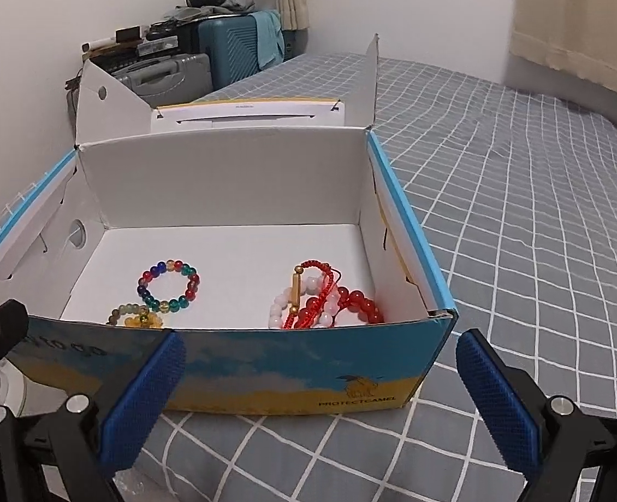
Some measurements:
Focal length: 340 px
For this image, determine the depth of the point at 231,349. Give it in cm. 15.7 cm
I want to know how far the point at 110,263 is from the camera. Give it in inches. 13.4 in
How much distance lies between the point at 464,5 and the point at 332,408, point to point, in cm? 130.6 cm
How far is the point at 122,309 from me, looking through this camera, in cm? 28.6 cm
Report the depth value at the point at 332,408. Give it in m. 0.213 m
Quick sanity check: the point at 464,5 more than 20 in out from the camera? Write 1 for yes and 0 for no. 1
